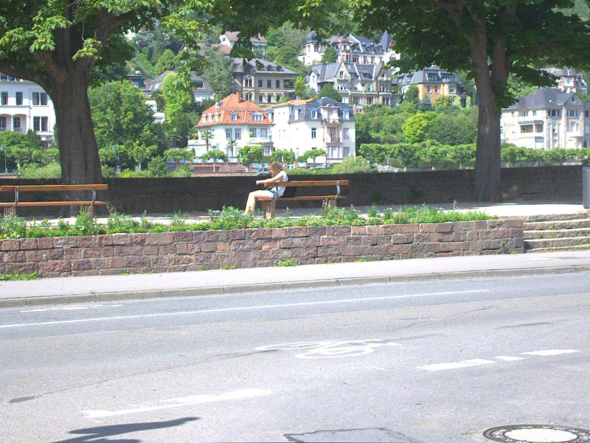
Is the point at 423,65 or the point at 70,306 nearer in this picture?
the point at 70,306

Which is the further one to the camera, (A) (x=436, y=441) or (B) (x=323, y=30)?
(B) (x=323, y=30)

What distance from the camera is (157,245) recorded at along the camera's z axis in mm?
21229

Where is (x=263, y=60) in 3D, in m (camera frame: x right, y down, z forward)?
(-0.68, -3.48, 27.57)

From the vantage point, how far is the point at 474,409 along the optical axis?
27.8ft

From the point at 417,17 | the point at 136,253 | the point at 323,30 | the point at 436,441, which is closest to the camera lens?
the point at 436,441

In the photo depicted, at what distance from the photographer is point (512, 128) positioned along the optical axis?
113 feet

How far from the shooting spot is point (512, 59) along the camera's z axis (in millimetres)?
34286

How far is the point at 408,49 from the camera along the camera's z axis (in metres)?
38.6

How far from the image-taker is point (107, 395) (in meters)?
9.28

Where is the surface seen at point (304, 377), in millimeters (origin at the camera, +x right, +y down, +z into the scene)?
(74, 1213, 9891)

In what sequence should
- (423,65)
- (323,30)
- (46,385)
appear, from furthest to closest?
(423,65) > (323,30) > (46,385)

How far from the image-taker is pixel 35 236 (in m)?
20.9

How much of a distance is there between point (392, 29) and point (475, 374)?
93.4 ft

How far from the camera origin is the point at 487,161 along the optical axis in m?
34.4

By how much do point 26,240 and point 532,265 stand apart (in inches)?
349

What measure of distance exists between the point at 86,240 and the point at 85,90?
315 inches

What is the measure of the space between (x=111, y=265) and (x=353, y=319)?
8.11 meters

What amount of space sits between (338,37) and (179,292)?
38.0 feet

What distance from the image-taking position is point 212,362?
10626mm

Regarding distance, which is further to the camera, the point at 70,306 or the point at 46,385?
the point at 70,306

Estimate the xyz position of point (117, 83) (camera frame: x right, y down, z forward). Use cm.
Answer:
(-451, -349, 3217)

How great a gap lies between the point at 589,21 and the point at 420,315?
25.1 meters
